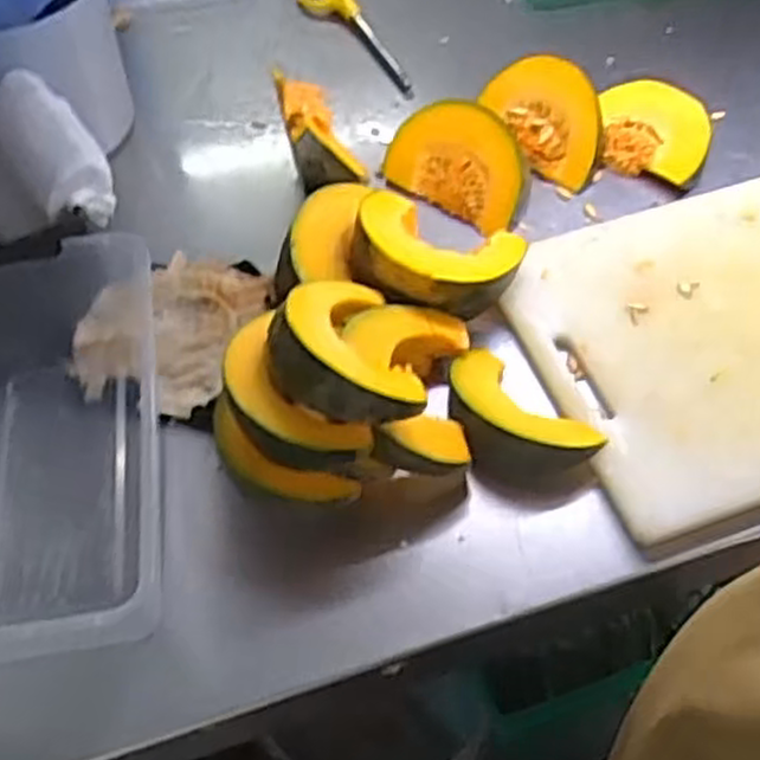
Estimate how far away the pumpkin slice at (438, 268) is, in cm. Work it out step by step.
Opposite edges: (355, 218), (517, 273)
Real size ≈ 11.9 cm
Apparent size = √((517 - 355)² + (273 - 218)²) = 171 px
Focal length ≈ 890 px
Depth = focal length · real size / apparent size = 890 · 11.9 / 171 = 61.9 cm
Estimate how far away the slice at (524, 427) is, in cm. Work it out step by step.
Opposite edges: (453, 363), (588, 463)
Real size ≈ 10.6 cm
Apparent size = √((588 - 453)² + (463 - 363)²) = 168 px
Depth = focal length · real size / apparent size = 890 · 10.6 / 168 = 56.2 cm
